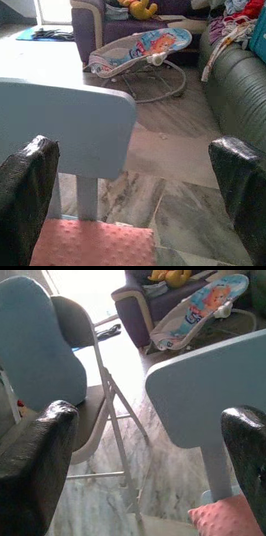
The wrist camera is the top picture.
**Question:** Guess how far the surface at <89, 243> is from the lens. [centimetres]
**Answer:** 43.2cm

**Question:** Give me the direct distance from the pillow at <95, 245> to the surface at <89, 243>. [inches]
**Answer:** 0.5in

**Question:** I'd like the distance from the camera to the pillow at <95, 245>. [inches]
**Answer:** 17.0in

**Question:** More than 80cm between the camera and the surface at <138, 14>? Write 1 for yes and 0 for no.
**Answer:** 1

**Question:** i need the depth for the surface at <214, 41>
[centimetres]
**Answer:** 119.3cm

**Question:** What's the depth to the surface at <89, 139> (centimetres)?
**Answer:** 39.0cm

